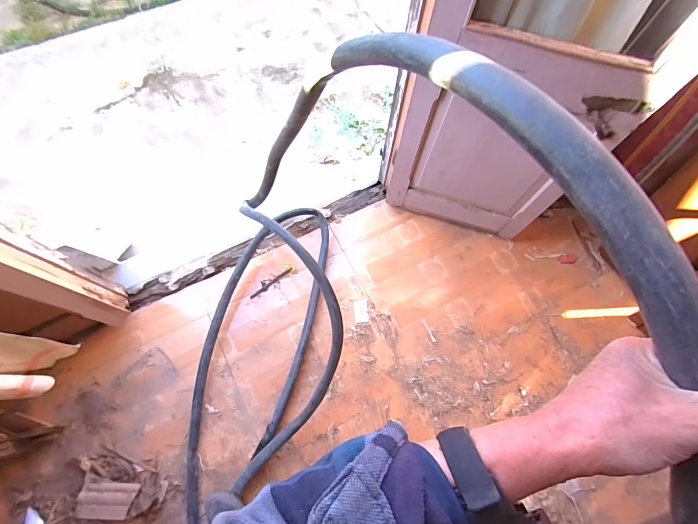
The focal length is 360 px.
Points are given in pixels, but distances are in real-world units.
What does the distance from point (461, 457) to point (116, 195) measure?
210.9cm

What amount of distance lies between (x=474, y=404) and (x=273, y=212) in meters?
1.088

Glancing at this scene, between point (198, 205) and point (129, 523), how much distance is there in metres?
1.331

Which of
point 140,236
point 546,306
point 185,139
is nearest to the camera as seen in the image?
point 546,306

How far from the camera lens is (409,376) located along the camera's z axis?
1.327 m

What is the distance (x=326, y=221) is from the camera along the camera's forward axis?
1.468m

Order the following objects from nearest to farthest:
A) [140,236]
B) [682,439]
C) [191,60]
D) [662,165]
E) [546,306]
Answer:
[682,439]
[662,165]
[546,306]
[140,236]
[191,60]

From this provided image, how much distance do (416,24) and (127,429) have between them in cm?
153.4

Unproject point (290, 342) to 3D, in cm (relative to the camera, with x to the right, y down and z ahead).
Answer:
(-22.4, 30.9, 136.7)

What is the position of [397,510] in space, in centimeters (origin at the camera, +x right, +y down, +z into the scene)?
(2.9, 15.2, 21.8)

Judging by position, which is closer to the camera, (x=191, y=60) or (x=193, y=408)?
(x=193, y=408)

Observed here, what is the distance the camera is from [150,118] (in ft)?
6.634

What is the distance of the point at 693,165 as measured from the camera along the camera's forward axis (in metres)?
1.103

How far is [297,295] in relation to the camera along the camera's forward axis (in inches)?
55.68

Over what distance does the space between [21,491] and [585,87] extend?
6.683 feet

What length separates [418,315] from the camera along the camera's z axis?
140.9cm

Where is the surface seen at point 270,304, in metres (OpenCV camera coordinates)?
(-0.311, 0.168, 1.408)

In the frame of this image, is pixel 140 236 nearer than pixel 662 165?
No

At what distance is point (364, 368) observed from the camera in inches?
52.76

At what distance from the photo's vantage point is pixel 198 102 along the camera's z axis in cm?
208.9

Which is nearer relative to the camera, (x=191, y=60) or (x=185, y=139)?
(x=185, y=139)

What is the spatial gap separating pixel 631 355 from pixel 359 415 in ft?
3.798

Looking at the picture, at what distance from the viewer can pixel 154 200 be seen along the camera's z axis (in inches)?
72.38
